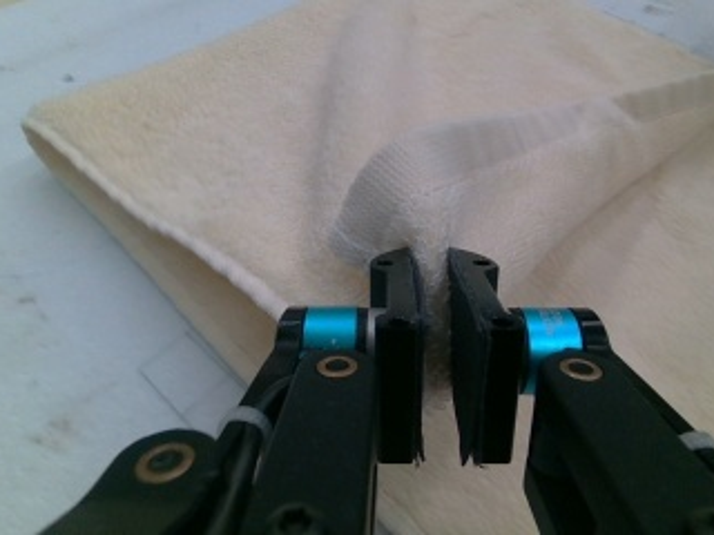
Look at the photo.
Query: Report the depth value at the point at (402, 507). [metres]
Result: 0.146 metres
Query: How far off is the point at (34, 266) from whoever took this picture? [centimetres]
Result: 19.1 centimetres
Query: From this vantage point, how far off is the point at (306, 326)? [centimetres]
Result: 8.4 centimetres
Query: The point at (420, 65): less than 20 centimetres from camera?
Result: no
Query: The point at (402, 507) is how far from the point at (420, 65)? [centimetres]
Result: 23.5 centimetres
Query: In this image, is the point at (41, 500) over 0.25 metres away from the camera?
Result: no
